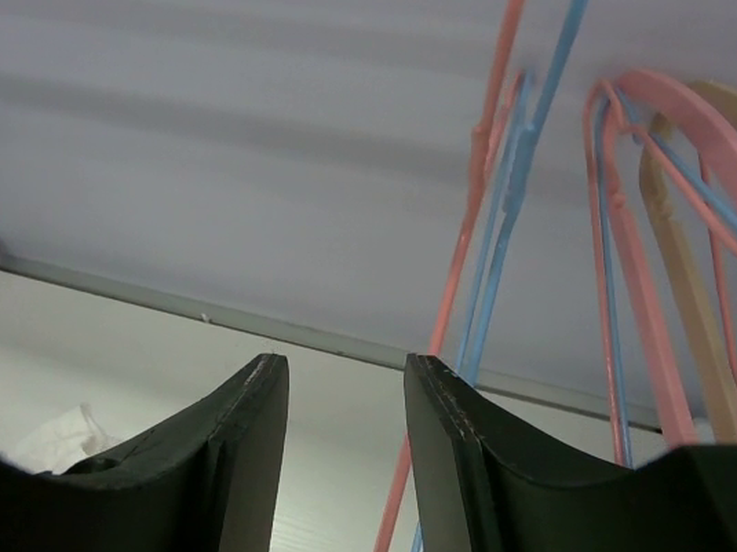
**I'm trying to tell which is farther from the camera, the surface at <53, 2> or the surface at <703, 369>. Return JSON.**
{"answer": "surface at <53, 2>"}

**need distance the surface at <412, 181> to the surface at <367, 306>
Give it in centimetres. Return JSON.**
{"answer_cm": 19.6}

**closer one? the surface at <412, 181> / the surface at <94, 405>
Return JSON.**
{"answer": "surface at <412, 181>"}

